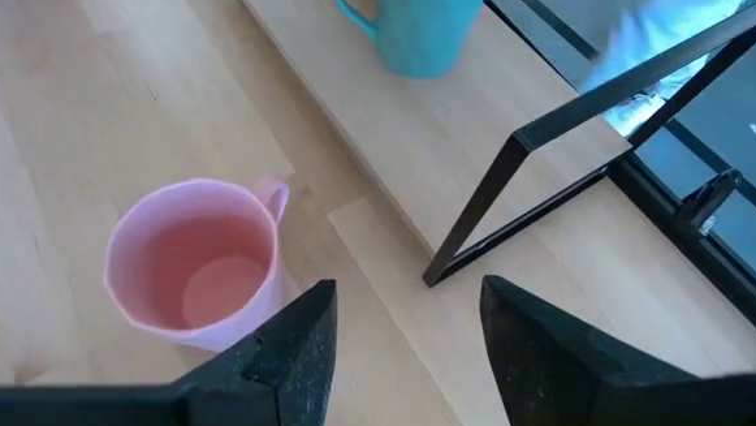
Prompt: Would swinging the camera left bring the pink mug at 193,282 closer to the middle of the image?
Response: yes

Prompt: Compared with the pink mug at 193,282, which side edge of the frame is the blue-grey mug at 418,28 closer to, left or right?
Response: right

